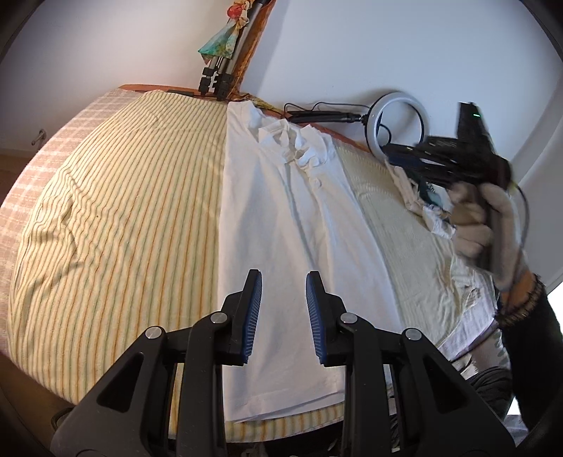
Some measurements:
- Point to a yellow striped cover. Write not visible for anything that's not in the picture.
- (123,211)
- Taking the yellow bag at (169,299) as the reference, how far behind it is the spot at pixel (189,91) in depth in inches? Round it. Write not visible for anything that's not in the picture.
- not visible
- Is a white shirt visible? Write 1 for yes and 0 for no.
- 1
- Estimate the distance from the camera to the spot at pixel (270,269). In inches, please. Round it.
- About 8 in.
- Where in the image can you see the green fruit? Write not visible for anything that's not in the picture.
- not visible
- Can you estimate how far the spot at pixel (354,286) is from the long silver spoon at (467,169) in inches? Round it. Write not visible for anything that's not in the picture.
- not visible
- Distance from camera to the spot at pixel (309,138): does it exceed 30 in? Write 1 for yes and 0 for no.
- 0
